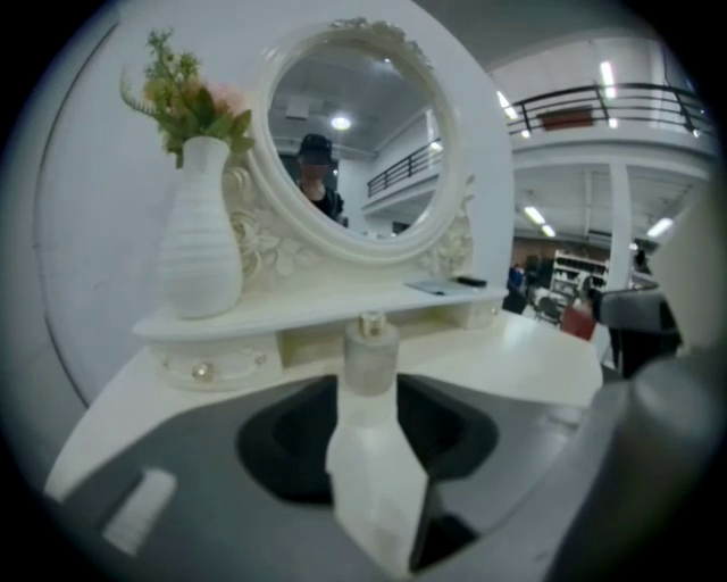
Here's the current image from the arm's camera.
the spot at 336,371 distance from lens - 9.0 in.
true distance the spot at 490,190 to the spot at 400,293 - 25.9 in.
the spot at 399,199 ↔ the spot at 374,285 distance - 159.9 in.
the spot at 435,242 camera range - 15.4 in.
